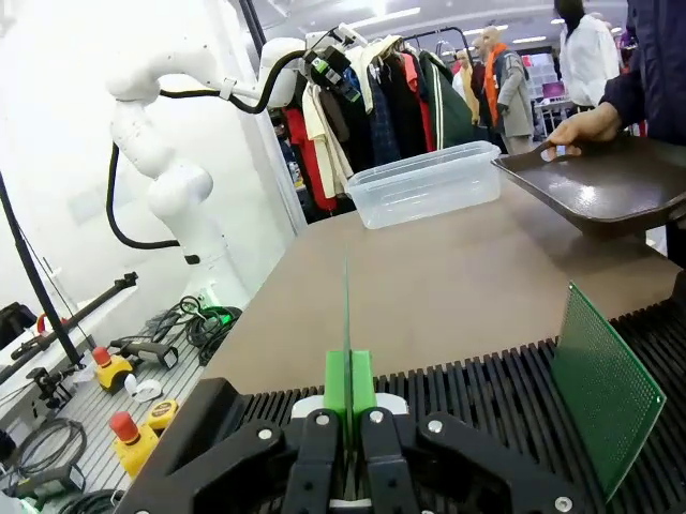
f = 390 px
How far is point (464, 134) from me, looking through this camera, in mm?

1746 millimeters

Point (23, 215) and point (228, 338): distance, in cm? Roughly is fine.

285 centimeters

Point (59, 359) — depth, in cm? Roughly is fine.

78 centimeters

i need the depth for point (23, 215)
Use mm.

2187 millimeters

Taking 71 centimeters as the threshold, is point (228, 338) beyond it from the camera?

no

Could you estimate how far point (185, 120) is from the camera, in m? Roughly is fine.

1.89 meters

